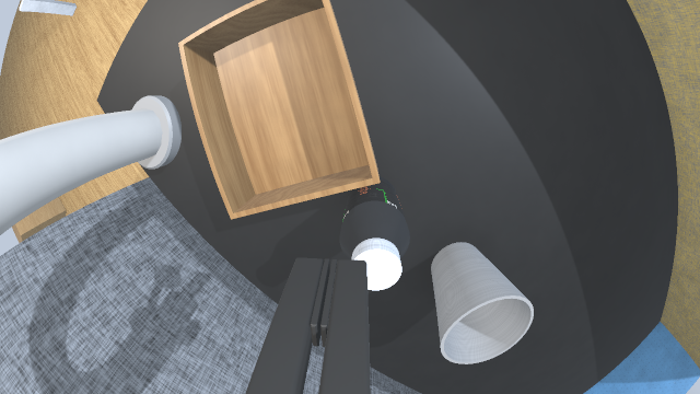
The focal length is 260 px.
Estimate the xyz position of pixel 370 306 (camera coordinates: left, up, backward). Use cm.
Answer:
(-2.6, -14.2, -30.7)

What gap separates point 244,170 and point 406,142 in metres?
0.166

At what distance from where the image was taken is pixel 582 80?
0.633 ft

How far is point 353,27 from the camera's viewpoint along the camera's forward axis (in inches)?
8.06

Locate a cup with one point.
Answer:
(469,291)

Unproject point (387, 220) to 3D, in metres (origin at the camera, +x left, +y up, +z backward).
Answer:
(-0.024, -0.015, -0.164)

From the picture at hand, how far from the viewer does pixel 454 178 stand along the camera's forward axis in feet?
0.809

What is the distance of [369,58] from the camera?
21.4cm

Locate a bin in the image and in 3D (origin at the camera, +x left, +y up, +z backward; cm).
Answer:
[277, 105], at (7.1, 8.9, -23.1)

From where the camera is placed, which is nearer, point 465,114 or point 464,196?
point 465,114

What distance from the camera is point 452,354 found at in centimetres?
19.2

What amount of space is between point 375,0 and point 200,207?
0.988 ft

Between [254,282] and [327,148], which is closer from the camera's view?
[327,148]

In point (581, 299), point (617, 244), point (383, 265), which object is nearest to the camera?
point (383, 265)

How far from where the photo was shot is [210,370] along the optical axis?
398mm

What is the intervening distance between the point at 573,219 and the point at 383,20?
13.32 inches

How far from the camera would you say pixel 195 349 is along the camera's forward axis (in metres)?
0.408

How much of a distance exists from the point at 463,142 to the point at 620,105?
0.274m

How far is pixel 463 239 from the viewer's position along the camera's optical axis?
268 mm

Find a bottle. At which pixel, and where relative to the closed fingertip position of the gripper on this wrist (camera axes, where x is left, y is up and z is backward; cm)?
(375,232), offset (-2.4, 0.8, -5.2)
